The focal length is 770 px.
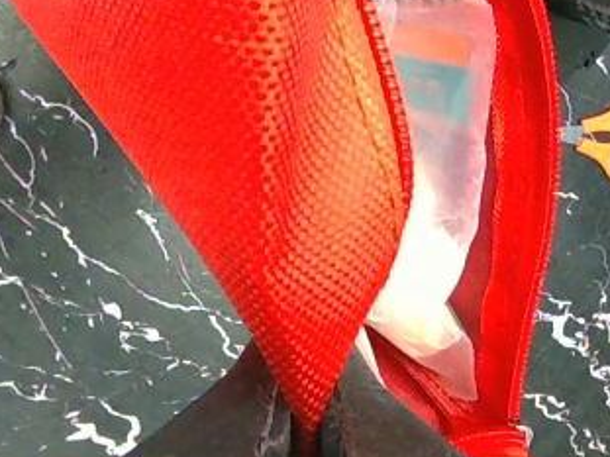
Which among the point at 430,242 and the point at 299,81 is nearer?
the point at 299,81

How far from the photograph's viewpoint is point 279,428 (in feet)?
0.290

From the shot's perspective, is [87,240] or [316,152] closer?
[316,152]

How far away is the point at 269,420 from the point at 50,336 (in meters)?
0.283

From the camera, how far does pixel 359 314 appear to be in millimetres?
93

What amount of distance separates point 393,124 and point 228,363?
30.2cm

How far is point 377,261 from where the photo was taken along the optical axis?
0.092 meters

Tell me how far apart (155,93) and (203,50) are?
0.011m

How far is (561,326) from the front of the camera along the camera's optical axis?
16.99 inches

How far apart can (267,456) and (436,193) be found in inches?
3.76

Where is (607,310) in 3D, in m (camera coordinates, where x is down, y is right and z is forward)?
(0.047, 0.174, 0.438)

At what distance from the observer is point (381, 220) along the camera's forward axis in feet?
0.296

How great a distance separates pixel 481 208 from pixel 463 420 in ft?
0.163

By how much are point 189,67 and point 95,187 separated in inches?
10.61

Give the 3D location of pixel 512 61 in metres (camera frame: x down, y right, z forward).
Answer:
(-0.033, 0.041, 0.150)

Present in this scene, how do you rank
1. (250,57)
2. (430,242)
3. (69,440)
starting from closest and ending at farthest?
(250,57) < (430,242) < (69,440)

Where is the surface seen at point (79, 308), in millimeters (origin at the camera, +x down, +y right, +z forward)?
(36, -102, 349)

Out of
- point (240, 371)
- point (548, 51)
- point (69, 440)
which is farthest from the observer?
point (69, 440)

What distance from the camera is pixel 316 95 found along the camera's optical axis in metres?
0.082

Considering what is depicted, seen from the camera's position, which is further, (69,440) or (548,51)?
(69,440)

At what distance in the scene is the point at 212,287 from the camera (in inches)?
14.39

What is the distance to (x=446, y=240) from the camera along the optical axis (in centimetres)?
16.8

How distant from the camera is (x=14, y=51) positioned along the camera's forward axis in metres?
0.314
